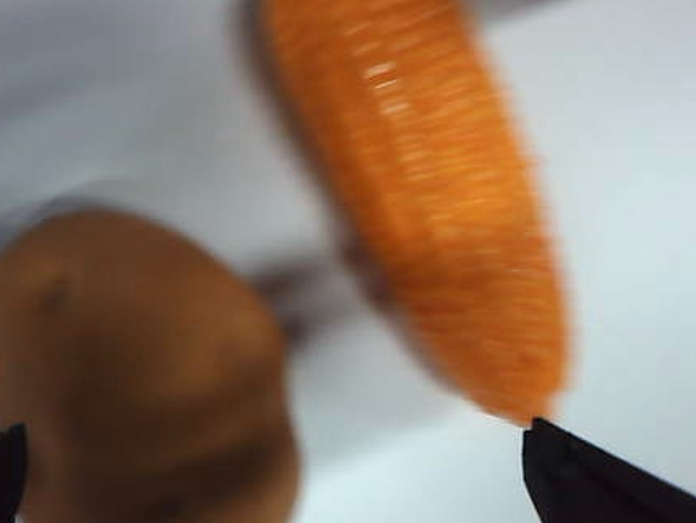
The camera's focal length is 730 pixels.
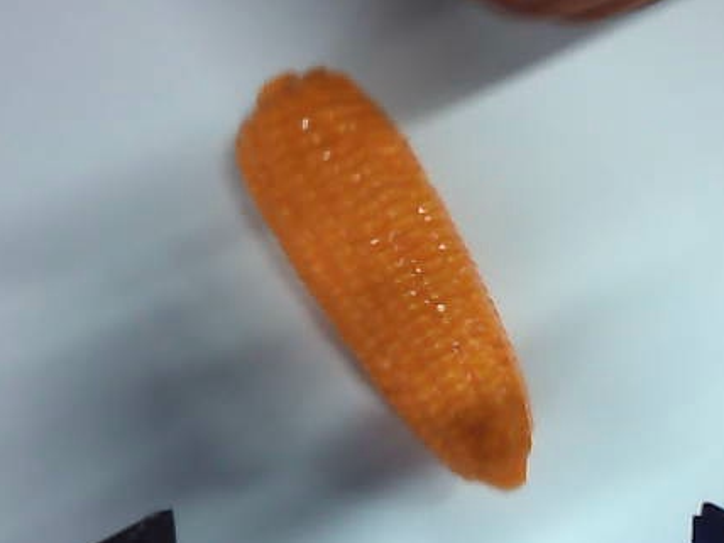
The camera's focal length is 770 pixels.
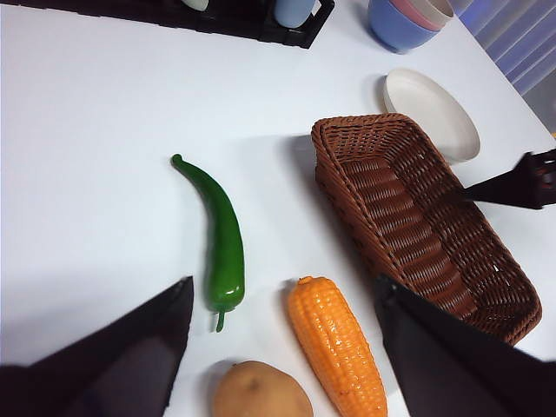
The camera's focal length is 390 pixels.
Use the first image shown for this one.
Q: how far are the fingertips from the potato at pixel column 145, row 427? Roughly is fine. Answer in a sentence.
The fingertips are 3 cm from the potato at pixel column 145, row 427.
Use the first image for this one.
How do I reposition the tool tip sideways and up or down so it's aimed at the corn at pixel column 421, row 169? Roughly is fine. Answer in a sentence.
The move is 3 cm right and 4 cm up.
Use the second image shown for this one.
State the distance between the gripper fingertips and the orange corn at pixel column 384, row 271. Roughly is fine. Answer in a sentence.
I estimate 10 cm.
